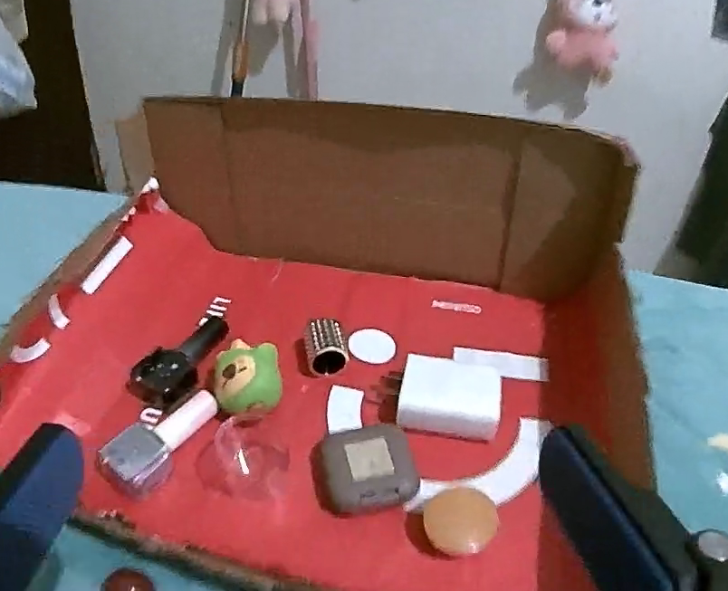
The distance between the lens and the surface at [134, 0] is 129 centimetres.
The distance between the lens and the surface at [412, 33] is 123 centimetres.
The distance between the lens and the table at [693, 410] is 33 centimetres.
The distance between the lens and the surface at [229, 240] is 45 centimetres.
